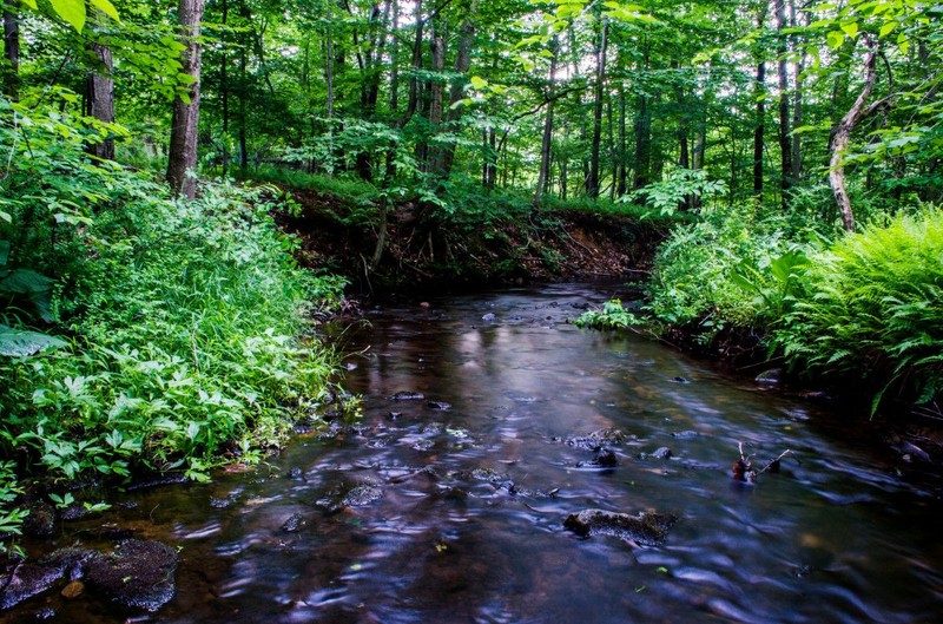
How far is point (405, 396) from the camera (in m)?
5.258
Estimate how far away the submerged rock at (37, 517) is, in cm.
274.8
